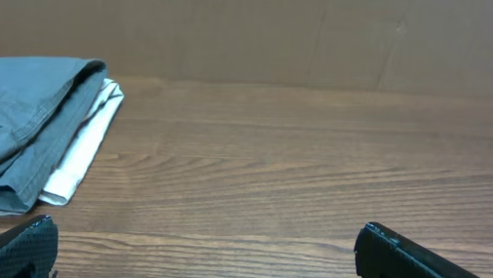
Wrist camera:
Give the straight-line distance between the white cloth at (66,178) and the tool tip. Measure in cm.
=> 28.4 centimeters.
